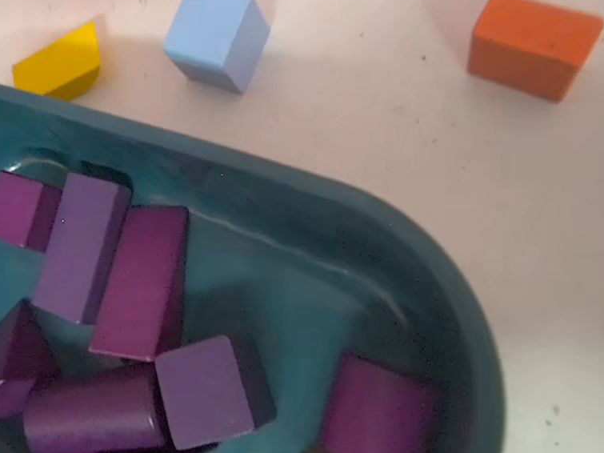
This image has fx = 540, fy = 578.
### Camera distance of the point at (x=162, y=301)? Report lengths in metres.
The depth is 0.213 m.

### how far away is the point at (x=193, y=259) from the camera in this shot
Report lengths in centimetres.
It's roughly 23.4 cm from the lens.

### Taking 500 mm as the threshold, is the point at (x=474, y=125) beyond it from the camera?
No

